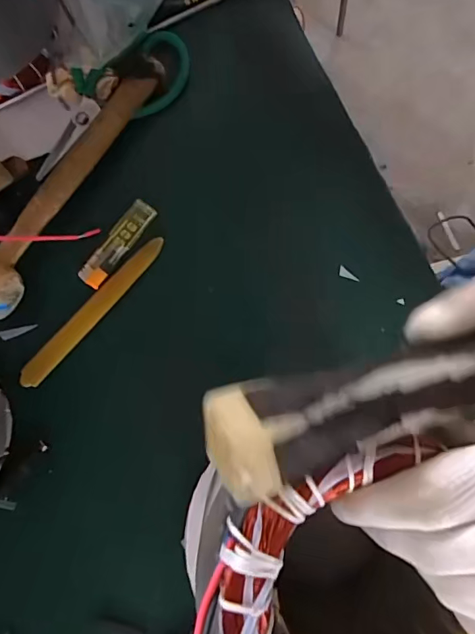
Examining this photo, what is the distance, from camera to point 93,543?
35.7cm

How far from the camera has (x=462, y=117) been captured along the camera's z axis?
3.946 feet

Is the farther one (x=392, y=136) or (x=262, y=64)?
(x=392, y=136)

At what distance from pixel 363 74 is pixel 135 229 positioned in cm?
119.4

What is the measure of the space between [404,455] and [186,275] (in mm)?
265

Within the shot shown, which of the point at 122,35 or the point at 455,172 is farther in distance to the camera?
the point at 455,172

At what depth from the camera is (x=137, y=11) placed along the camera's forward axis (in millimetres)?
407

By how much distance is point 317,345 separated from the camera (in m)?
0.41

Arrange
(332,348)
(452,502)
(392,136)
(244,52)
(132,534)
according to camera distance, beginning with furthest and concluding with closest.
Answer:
1. (392,136)
2. (244,52)
3. (332,348)
4. (132,534)
5. (452,502)

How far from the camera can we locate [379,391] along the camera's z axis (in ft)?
0.57

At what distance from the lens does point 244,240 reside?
39.7 cm

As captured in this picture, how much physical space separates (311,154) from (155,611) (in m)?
0.39

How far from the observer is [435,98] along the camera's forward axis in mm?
1180

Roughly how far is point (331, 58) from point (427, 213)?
0.54 m

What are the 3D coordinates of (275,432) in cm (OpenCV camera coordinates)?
(1.2, 3.8, 15.4)

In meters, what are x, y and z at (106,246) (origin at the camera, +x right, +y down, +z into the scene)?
(-0.113, -0.061, 0.384)

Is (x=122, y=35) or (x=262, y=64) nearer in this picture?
(x=122, y=35)

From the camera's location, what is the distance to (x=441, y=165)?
4.087 ft

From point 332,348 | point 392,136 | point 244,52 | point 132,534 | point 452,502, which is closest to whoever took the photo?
point 452,502

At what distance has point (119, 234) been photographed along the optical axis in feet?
1.28

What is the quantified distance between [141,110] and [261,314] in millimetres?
216

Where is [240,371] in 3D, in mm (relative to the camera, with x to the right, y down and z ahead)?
(2, 49, 419)

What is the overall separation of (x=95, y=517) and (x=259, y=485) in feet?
0.86
